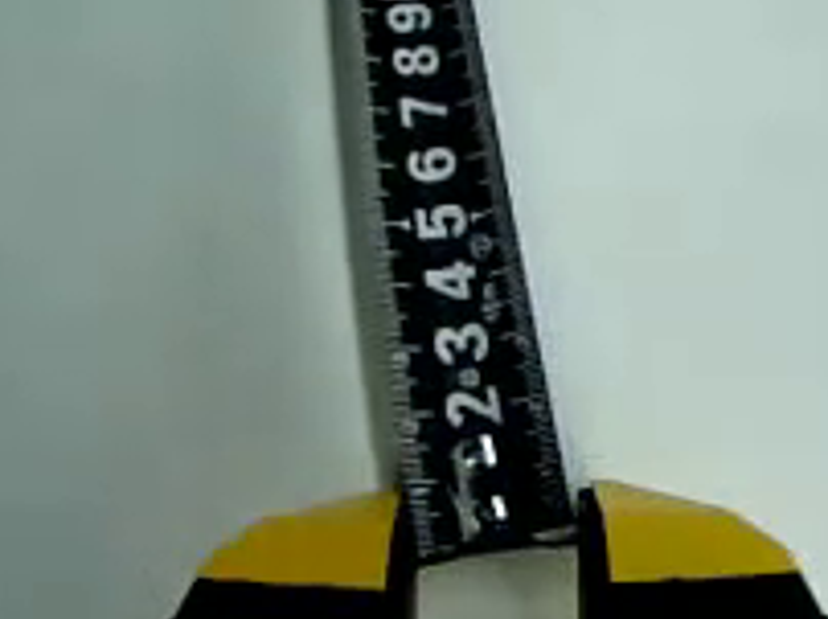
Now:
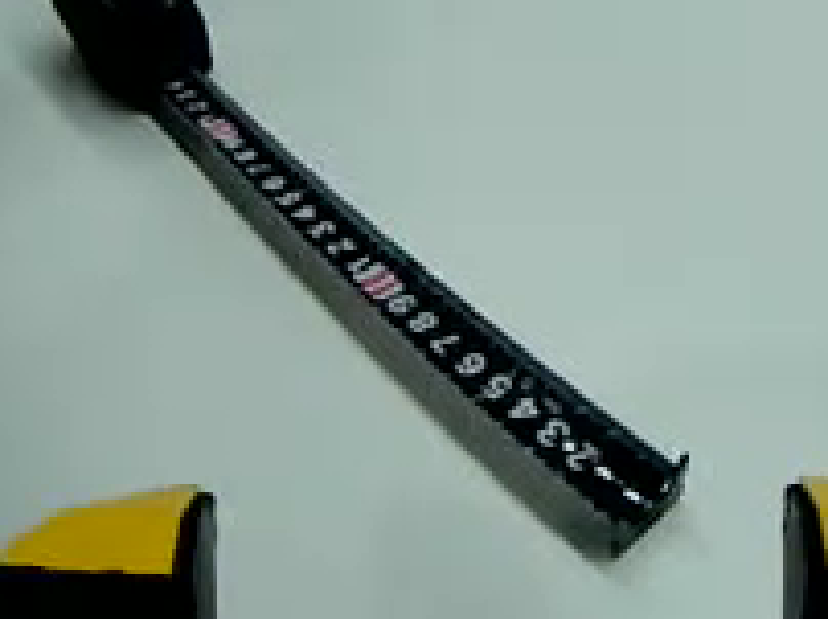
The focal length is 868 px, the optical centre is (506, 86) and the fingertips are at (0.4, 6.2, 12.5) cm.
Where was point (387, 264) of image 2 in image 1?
out of view
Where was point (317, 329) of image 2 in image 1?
[300, 2]
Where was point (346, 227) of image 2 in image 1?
out of view
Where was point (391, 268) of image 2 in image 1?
out of view
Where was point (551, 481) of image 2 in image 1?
[403, 418]
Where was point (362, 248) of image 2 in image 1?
out of view
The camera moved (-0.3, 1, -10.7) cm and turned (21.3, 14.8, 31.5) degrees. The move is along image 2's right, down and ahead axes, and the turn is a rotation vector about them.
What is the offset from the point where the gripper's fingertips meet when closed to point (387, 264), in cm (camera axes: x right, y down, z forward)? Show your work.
Same point in image 1: out of view, so can't triangulate
Depth ≈ 24.8 cm
Right of the camera ≈ -3.5 cm
Down from the camera ≈ 5.2 cm
Offset = (right, down, depth) − fingertips = (-3.5, 5.2, 24.8) − (0.4, 6.2, 12.5) = (-3.9, -1.0, 12.3) cm
Between the fingers? no
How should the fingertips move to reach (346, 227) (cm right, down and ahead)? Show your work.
Same point in image 1: out of view, so can't triangulate
Depth ≈ 26.2 cm
Right of the camera = (x − centre x) × depth ÷ focal length = (346 − 506) × 26.2 ÷ 868 = -4.8 cm
Down from the camera = (y − centre y) × depth ÷ focal length = (227 − 86) × 26.2 ÷ 868 = 4.3 cm
Offset = (right, down, depth) − fingertips = (-4.8, 4.3, 26.2) − (0.4, 6.2, 12.5) = (-5.2, -1.9, 13.7) cm
Between the fingers? no
